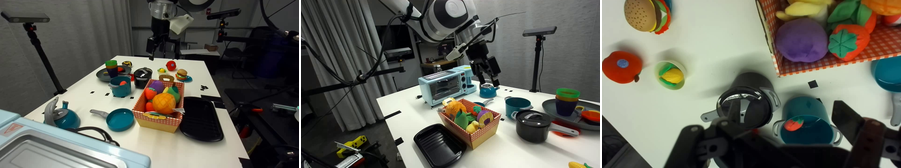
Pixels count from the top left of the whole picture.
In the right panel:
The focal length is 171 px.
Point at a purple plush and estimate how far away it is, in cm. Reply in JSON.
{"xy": [801, 41], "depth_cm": 24.8}
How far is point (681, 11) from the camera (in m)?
0.367
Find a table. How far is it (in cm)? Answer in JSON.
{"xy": [714, 42], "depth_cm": 39.2}
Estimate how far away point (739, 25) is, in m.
0.361
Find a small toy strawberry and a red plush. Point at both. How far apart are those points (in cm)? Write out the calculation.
Small toy strawberry: pixel (793, 125), depth ≈ 41.0 cm
Red plush: pixel (621, 69), depth ≈ 40.1 cm
Offset across the image ≈ 42.4 cm
Depth offset = 41.0 - 40.1 = 0.9 cm
Straight-line distance = √(offset across the image² + depth offset²) = √(42.4² + 0.9²) = 42.4 cm
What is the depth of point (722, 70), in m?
0.427
